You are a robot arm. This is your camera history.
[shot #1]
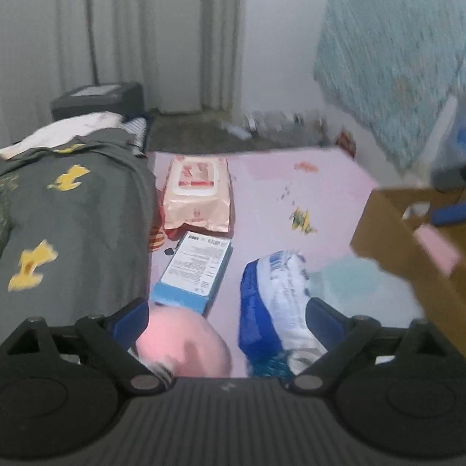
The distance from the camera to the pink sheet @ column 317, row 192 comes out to 53.6 centimetres.
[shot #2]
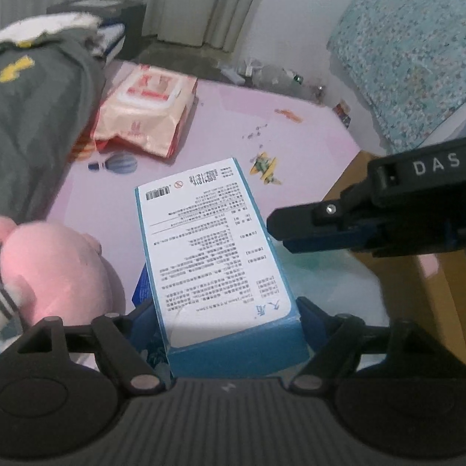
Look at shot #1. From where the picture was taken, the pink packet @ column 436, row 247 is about 38.0 centimetres away.
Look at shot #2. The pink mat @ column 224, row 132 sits 40.8 centimetres from the camera.
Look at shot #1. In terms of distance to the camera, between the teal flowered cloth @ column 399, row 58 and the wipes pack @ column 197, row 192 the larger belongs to the teal flowered cloth.
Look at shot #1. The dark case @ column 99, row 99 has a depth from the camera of 142.7 centimetres.
